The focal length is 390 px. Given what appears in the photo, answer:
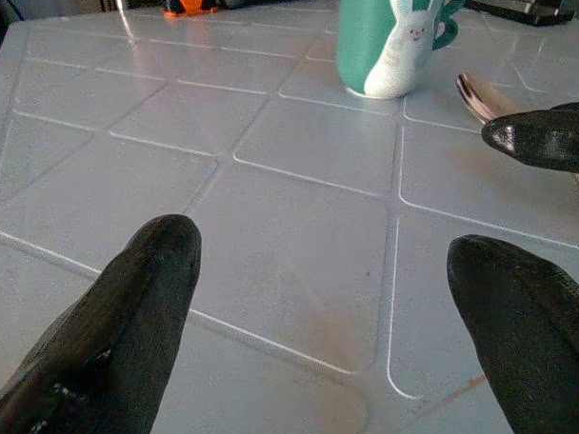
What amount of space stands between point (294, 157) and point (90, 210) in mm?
122

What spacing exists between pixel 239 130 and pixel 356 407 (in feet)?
0.670

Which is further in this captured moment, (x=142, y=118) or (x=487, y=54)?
(x=487, y=54)

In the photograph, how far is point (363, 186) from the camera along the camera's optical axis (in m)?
0.223

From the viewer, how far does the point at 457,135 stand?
0.883 ft

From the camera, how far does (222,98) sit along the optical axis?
324mm

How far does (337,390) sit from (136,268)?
8.9 centimetres

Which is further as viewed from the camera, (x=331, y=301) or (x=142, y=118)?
(x=142, y=118)

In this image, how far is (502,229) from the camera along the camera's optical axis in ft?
0.635

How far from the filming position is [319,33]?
1.554 feet

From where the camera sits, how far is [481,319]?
0.084 meters

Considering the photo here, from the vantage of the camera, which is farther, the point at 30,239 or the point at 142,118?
the point at 142,118

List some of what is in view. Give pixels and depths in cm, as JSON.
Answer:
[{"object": "mug", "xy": [388, 38], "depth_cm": 27.5}]

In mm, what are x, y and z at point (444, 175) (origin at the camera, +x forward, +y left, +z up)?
(231, -93, 25)

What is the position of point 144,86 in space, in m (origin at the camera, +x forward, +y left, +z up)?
(0.352, 0.132, 0.119)

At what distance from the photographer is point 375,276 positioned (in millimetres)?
170

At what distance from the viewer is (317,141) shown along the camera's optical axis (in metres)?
0.263

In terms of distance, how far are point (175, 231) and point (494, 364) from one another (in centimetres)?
7.5
